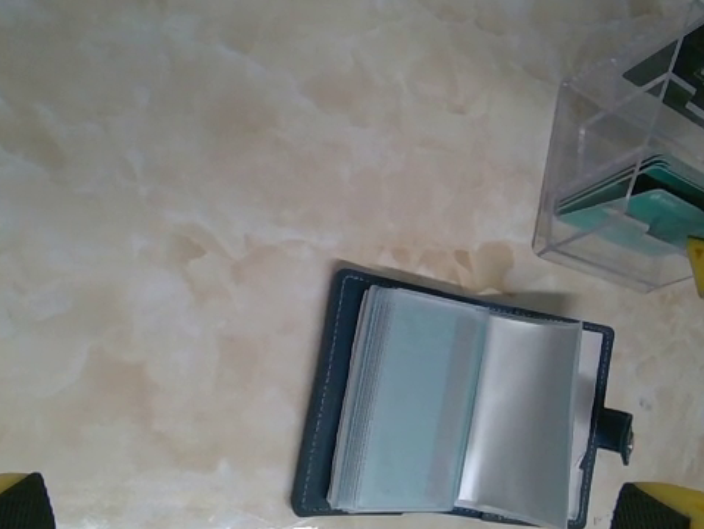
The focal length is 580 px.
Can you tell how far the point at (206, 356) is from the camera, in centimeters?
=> Roughly 21.5 cm.
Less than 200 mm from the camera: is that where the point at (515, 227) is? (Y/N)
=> N.
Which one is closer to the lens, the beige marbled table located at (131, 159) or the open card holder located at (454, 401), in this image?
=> The beige marbled table.
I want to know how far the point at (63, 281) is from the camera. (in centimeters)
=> Roughly 18.9 cm.
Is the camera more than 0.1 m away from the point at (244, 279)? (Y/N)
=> Y.
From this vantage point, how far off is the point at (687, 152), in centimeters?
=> Roughly 37.7 cm.
